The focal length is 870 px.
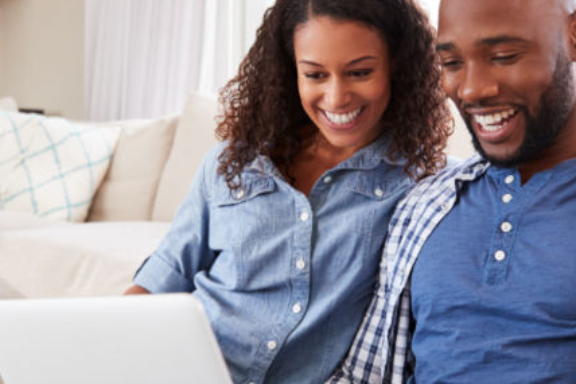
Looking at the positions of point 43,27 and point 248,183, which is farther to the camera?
point 43,27

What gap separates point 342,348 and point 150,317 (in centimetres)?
58

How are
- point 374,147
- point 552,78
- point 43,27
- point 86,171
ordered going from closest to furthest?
point 552,78
point 374,147
point 86,171
point 43,27

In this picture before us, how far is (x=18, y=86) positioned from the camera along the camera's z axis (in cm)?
429

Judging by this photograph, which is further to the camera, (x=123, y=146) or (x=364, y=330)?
(x=123, y=146)

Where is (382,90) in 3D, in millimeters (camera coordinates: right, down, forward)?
(134, -142, 1224)

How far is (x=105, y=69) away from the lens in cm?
368

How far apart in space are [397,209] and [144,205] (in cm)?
174

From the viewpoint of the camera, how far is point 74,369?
2.33ft

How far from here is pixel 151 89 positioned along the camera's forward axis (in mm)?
3500

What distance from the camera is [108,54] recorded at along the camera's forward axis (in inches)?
145

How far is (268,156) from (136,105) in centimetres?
234

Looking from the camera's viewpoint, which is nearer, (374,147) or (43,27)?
(374,147)

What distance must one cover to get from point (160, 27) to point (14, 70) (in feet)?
3.88

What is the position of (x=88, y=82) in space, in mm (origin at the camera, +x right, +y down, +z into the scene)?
(-831, -454, 3765)

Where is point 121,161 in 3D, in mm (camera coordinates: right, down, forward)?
(-542, -100, 2931)

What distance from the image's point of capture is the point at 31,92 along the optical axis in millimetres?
4229

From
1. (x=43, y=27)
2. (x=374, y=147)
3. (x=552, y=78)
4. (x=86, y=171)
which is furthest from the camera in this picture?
(x=43, y=27)

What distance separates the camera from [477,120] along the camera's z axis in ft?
3.41

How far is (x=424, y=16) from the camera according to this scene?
1.31 metres

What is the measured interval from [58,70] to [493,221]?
3.38 m

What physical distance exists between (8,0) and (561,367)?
154 inches

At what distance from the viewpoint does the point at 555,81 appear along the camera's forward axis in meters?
1.02
